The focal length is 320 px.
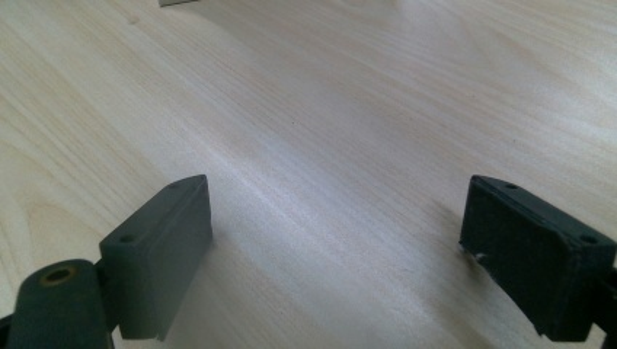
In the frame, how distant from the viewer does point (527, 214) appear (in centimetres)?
6.9

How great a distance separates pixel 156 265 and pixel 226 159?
0.06m

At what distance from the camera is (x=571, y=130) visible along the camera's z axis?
12.5 cm

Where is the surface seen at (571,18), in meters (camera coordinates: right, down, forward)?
(0.131, -0.078, 0.157)

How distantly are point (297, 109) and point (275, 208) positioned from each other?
0.04 m

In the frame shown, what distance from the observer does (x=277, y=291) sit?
9.6cm

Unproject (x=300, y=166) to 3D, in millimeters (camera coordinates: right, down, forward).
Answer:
(-3, -3, 117)

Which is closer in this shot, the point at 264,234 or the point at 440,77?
the point at 264,234

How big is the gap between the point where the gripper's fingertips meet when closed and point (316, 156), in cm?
1.6

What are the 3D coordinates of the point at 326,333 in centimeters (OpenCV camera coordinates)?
(0.5, 4.6, 9.1)

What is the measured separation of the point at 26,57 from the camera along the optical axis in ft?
0.48

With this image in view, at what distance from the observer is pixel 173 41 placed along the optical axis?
0.494 ft

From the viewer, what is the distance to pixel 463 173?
0.379ft

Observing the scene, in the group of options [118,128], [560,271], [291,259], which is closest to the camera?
[560,271]

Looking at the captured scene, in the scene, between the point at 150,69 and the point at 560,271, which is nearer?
the point at 560,271

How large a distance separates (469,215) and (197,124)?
10.2 centimetres

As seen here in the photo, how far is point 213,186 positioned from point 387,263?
65mm

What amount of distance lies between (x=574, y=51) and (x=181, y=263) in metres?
0.19

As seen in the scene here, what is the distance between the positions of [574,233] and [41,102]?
185 mm

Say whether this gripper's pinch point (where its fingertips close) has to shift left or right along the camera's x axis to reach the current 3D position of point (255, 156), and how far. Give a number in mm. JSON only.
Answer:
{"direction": "left", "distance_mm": 29}

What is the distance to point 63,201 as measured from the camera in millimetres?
111

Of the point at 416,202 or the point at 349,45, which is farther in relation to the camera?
the point at 349,45

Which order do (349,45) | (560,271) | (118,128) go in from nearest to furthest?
(560,271)
(118,128)
(349,45)

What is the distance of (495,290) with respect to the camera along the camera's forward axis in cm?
9.6

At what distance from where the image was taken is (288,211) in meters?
0.11

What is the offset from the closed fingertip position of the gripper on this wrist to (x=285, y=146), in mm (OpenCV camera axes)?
(-17, -17, 9)

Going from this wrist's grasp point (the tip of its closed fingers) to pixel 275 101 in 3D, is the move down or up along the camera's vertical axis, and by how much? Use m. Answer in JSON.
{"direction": "up", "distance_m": 0.037}
